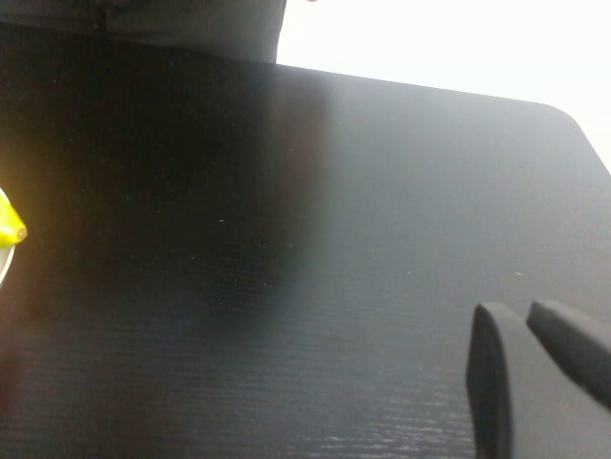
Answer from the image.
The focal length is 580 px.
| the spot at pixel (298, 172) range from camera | 44 cm |
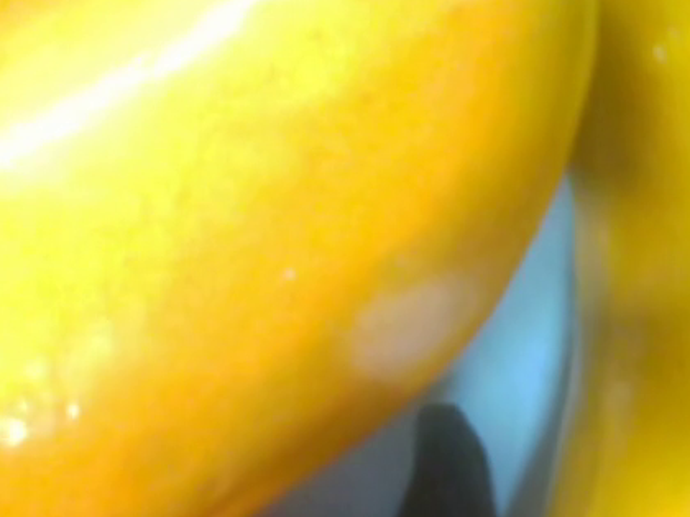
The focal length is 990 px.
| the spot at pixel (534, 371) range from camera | 14 cm |
